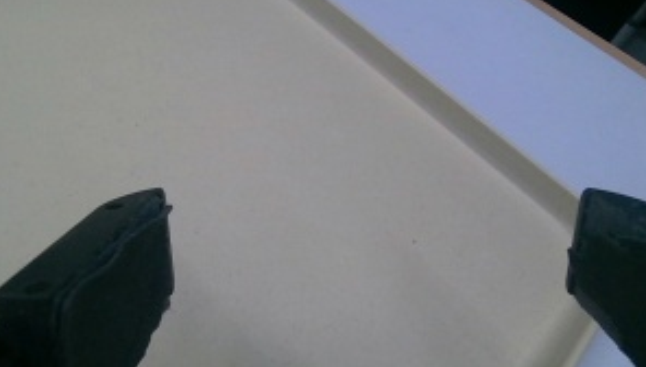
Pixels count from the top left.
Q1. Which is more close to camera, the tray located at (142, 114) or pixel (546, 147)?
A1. The tray located at (142, 114)

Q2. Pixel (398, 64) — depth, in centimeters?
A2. 24.1 cm

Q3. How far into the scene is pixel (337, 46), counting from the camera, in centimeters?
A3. 25.3 cm

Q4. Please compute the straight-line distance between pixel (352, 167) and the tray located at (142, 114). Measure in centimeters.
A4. 8.3 cm

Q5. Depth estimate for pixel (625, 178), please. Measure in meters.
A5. 0.255 m

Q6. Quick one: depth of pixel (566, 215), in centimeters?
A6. 20.1 cm

